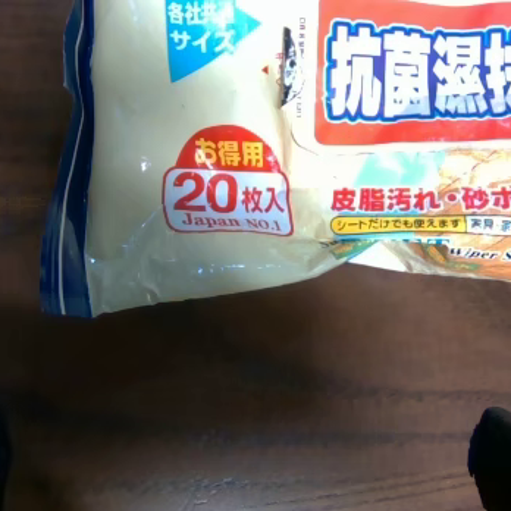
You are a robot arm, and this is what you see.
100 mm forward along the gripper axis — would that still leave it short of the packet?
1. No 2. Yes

1.

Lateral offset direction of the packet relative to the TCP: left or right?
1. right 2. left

1.

